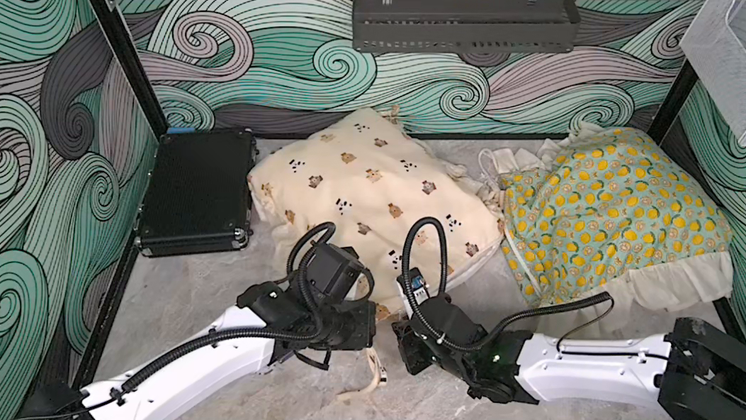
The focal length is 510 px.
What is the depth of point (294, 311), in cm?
58.3
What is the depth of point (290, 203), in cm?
100.6
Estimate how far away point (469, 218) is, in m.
1.003
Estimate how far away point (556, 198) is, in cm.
105.8
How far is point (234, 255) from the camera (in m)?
1.028
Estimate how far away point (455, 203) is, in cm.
100.1
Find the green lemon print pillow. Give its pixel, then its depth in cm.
(591, 213), 102.2 cm
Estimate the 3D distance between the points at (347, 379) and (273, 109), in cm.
65.9
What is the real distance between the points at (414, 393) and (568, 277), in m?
0.351
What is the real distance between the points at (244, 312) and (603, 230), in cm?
71.2
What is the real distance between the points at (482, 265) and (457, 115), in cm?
42.0
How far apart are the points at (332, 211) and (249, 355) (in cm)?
44.4
